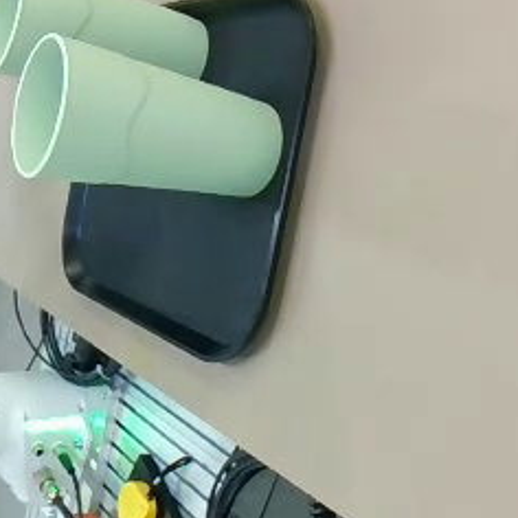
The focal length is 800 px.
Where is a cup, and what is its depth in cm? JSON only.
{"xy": [104, 115], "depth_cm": 43.2}
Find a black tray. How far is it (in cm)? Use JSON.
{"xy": [181, 262], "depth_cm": 61.2}
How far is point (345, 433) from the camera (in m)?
0.447
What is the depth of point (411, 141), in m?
0.413
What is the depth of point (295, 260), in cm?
49.4
